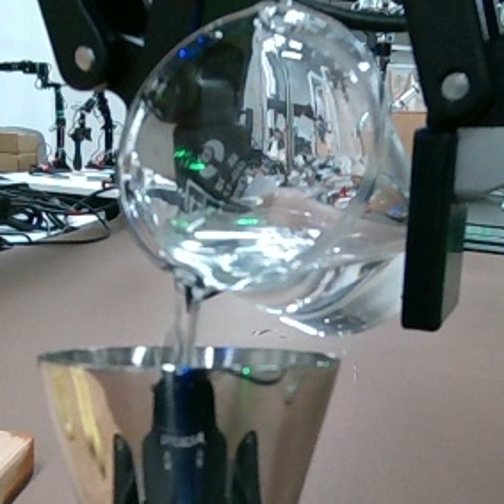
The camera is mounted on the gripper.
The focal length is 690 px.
Input: Find which of the cup located at column 259, row 171 and the steel cone located at column 189, row 458 lies farther from the camera.
Output: The cup.
Input: Before I do anything, I need to know how wide the cup located at column 259, row 171 is.
Output: Approx. 66 mm.
